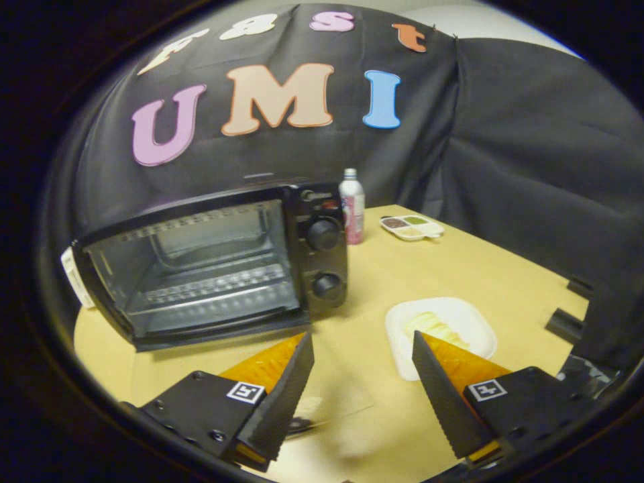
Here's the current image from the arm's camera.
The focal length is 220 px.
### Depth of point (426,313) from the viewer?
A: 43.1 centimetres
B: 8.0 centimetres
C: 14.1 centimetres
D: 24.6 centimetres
D

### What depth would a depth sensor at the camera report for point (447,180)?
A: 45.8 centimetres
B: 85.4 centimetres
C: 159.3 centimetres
B

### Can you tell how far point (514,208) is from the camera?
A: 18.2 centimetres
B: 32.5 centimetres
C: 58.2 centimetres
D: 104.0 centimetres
C

